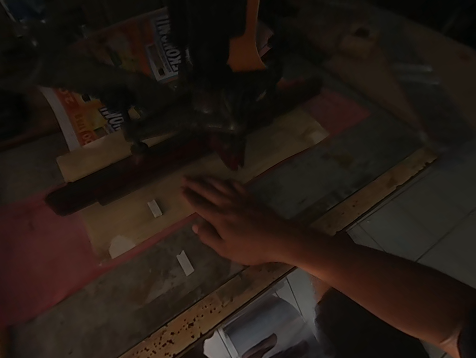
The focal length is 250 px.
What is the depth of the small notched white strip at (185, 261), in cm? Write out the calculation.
Edges: (179, 253), (190, 274)
Actual span ≈ 3.1 cm
Span in the image = √((190 − 179)² + (274 − 253)²) = 24 px
Depth = focal length × actual span / span in the image = 250 × 3.1 / 24 = 32.3 cm
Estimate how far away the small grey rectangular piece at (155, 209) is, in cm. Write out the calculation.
Edges: (150, 201), (159, 216)
Actual span ≈ 2.7 cm
Span in the image = √((159 − 150)² + (216 − 201)²) = 17 px
Depth = focal length × actual span / span in the image = 250 × 2.7 / 17 = 39.7 cm
